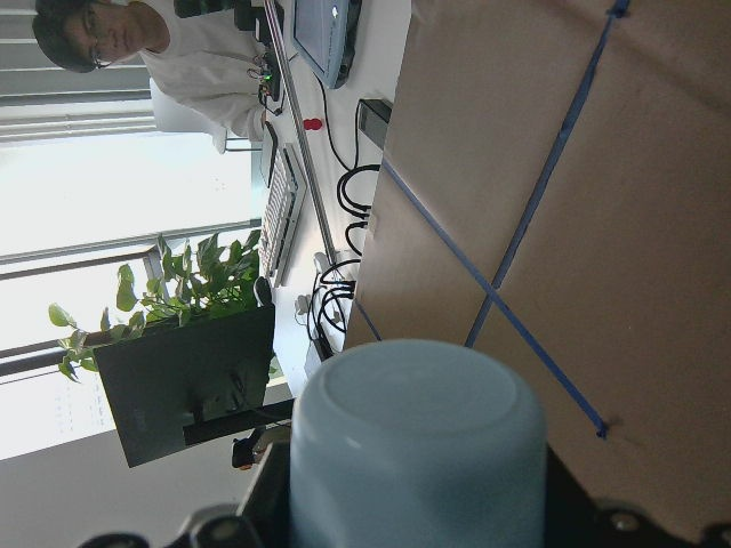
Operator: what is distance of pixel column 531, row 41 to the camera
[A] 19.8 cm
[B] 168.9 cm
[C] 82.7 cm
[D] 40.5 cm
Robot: D
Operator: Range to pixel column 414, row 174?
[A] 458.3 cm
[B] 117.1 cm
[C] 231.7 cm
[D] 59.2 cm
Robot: D
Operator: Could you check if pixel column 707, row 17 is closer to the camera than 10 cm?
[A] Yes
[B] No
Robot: B
